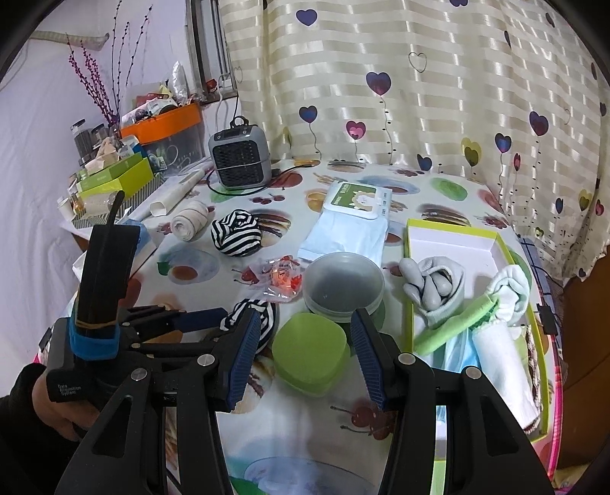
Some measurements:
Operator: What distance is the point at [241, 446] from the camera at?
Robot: It's 14.1 centimetres away.
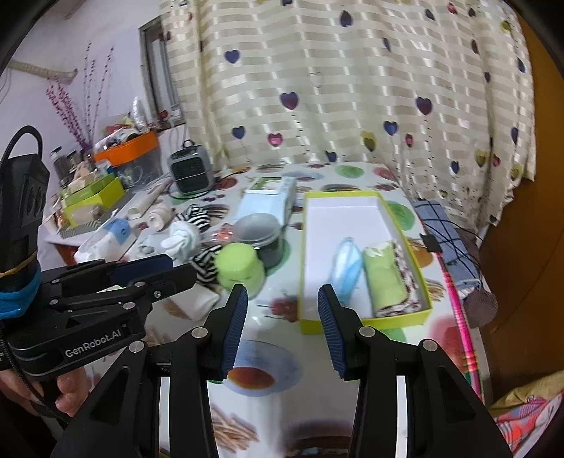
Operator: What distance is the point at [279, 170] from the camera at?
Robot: It's 64.3 centimetres away.
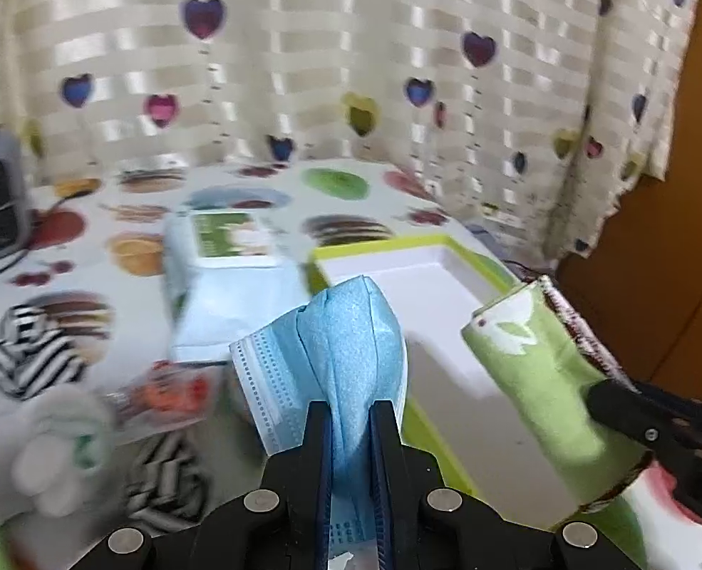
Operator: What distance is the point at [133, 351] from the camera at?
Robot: It's 28.9 centimetres away.
